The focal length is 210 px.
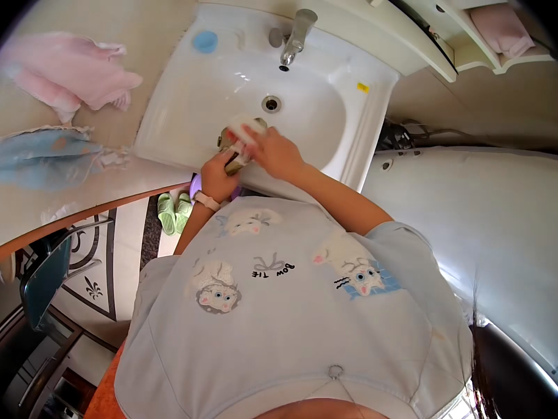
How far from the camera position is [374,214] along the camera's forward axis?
326mm

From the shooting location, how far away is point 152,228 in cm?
128.4

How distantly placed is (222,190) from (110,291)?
1.796 metres

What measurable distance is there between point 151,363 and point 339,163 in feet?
1.877

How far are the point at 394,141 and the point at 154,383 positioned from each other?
3.053 ft

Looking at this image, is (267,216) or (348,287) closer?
(348,287)

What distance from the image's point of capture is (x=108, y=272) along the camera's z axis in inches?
51.23

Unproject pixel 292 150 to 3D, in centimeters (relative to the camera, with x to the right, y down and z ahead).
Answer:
(2.4, -10.9, 38.6)

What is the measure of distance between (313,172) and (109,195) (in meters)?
0.506

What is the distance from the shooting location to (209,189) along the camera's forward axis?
38.8cm

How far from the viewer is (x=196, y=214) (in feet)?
1.244

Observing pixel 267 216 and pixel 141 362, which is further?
pixel 267 216

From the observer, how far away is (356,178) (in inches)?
21.07

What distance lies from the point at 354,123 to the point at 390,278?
462 millimetres

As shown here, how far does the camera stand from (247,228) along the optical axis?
0.954 ft

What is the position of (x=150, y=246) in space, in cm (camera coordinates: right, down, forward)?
(-90.6, 24.8, 129.7)

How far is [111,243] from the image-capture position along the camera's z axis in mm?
1268

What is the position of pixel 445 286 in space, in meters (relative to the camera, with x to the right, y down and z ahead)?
(0.195, 0.085, 0.180)

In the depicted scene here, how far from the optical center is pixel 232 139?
41.2 cm

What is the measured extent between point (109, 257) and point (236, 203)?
1595mm
